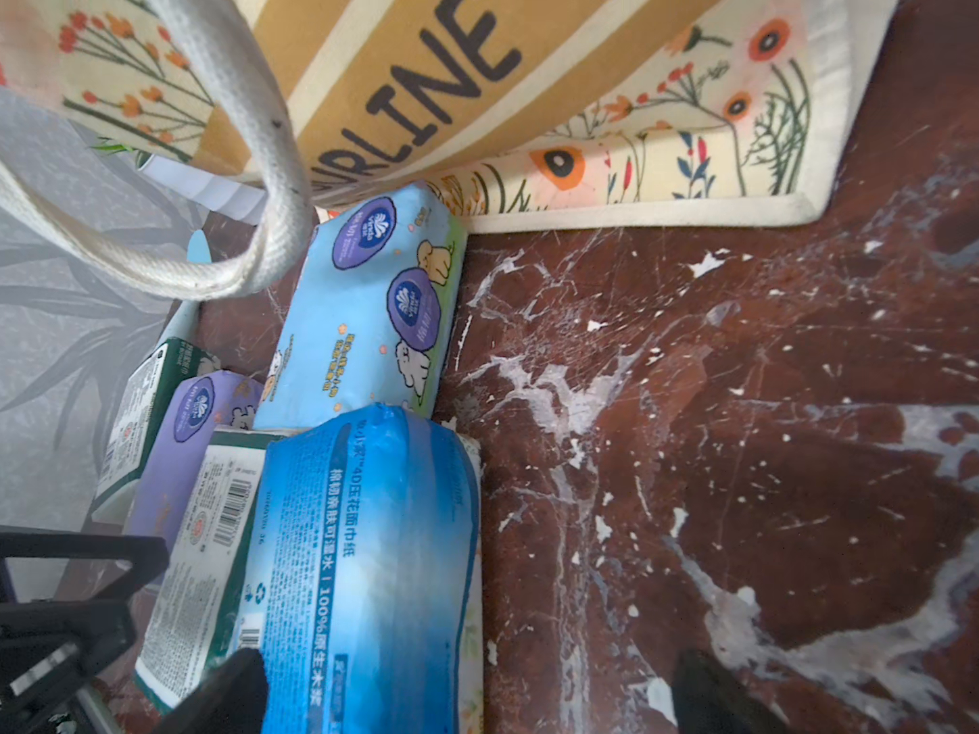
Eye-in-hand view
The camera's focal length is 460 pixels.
1. Is it false that the light blue pack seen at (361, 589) is closer to the camera than the bag handle?
yes
2. A crop window starts centred on the image; to move it farther from the bag handle, should it slide right or left?
right
3. From the camera's view, which side of the gripper, right or left, is opposite the side the bag handle is on?
right
4. If the photo is revealed on screen with a downward wipe, which of the bag handle or the light blue pack shows up first?
the bag handle
